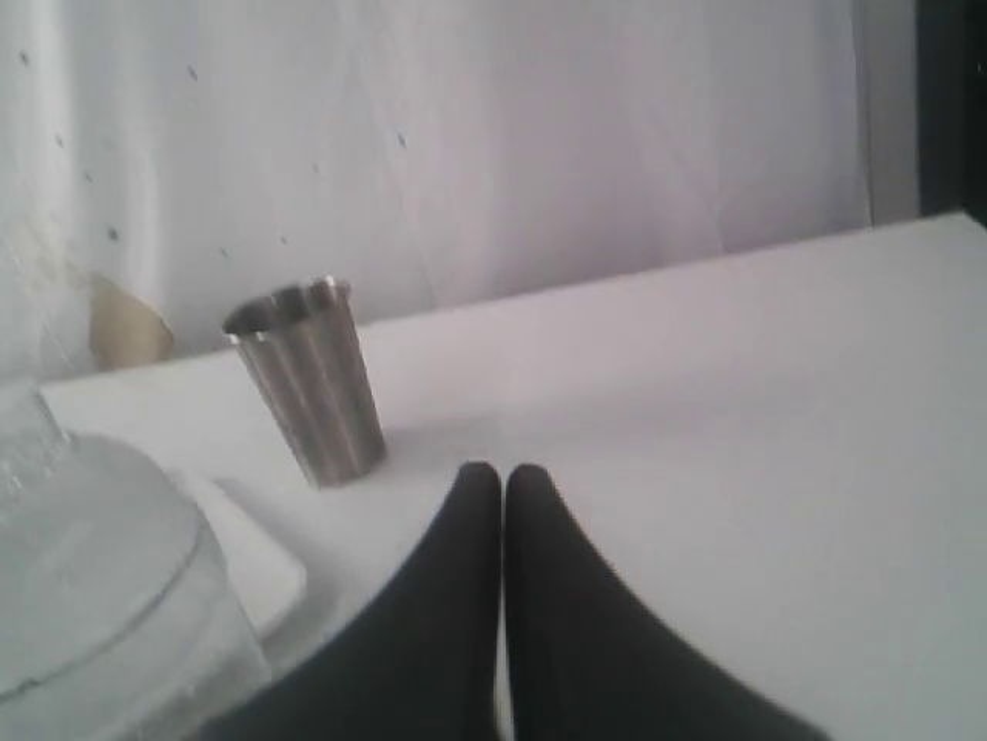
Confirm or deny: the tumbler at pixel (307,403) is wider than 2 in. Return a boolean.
True
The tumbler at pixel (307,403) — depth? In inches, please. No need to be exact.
21 in
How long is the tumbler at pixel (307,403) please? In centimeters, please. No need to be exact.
16 cm
